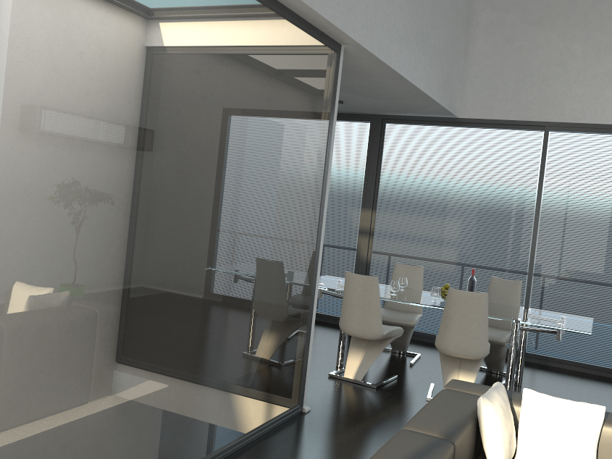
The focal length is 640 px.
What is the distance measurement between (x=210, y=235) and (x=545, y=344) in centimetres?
508

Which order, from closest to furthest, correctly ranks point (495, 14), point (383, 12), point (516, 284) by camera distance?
point (383, 12)
point (516, 284)
point (495, 14)

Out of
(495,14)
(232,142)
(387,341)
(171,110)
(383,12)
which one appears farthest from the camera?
(495,14)

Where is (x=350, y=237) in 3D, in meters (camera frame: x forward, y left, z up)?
(8.18, -0.56, -0.10)

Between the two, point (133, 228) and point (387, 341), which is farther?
point (387, 341)

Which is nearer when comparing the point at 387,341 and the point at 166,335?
the point at 166,335

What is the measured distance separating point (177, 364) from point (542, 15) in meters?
5.99

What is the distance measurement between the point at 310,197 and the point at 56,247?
225 centimetres

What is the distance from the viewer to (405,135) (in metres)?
7.88

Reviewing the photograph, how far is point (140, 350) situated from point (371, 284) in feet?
9.40

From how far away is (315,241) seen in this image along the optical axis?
4.63m

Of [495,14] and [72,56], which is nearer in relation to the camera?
[72,56]

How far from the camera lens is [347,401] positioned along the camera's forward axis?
5.12 m

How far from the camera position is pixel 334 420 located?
183 inches

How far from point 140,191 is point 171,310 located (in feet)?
2.14

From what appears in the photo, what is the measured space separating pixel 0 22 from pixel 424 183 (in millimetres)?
6159

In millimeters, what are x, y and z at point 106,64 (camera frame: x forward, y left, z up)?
(2564, 803, 665)

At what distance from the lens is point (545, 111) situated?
7.17 meters

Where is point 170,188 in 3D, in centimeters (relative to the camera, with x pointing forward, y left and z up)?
(304, 64, 19)

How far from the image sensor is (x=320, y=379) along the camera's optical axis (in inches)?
223

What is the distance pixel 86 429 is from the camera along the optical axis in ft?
8.94

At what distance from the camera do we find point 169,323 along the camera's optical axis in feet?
10.4

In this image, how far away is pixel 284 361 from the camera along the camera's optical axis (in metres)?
4.40
